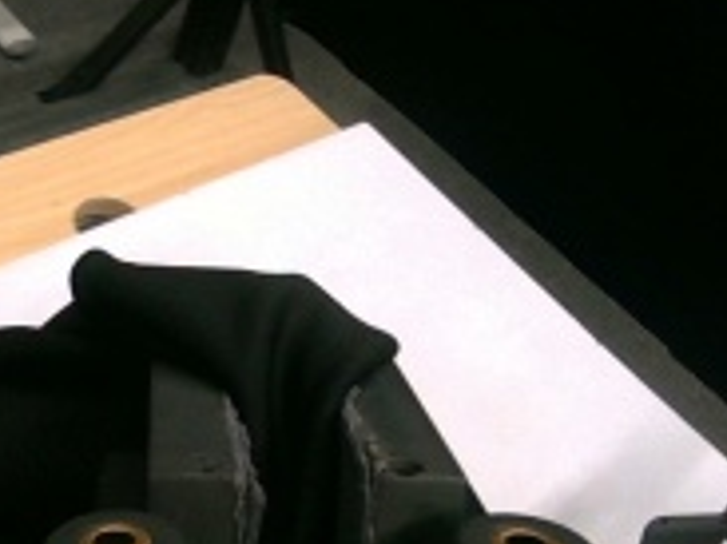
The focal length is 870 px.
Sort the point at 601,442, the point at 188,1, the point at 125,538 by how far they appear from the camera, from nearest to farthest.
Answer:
1. the point at 125,538
2. the point at 601,442
3. the point at 188,1

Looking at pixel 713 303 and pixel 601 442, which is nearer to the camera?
pixel 601 442

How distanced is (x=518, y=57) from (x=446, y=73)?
0.133 metres

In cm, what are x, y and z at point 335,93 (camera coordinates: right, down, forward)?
(-5.8, -32.3, 162.4)

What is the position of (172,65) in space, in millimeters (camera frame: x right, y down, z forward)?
(-391, -421, 1761)

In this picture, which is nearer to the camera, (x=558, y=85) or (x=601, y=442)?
(x=601, y=442)

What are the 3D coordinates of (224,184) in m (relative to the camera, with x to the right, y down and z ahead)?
(-0.100, -0.062, 0.616)

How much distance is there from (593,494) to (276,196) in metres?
0.290

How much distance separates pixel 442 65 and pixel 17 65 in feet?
2.579

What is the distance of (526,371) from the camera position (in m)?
0.612

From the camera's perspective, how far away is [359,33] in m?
1.547

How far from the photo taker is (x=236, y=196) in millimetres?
614

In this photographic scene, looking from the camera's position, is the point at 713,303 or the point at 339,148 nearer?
the point at 339,148

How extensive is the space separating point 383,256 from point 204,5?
119.6 centimetres

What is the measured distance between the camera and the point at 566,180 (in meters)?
1.362

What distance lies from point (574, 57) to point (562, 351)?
76.0cm

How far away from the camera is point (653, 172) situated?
1.265 metres

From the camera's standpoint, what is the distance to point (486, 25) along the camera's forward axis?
1376 mm

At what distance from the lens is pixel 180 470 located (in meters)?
0.078

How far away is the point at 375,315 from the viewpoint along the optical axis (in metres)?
0.591

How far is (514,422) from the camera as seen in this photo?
57.9cm

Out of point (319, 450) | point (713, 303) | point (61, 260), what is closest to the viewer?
point (319, 450)

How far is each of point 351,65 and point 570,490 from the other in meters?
1.150
